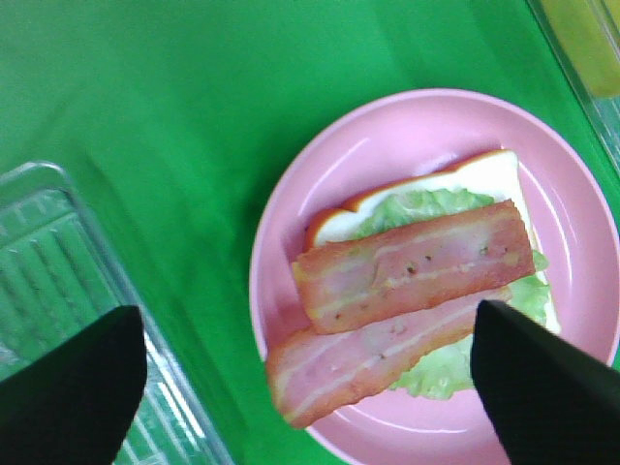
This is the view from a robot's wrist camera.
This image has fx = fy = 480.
Any bacon in view? Answer in JSON.
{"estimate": true}
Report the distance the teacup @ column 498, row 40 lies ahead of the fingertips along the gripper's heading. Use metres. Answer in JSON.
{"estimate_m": null}
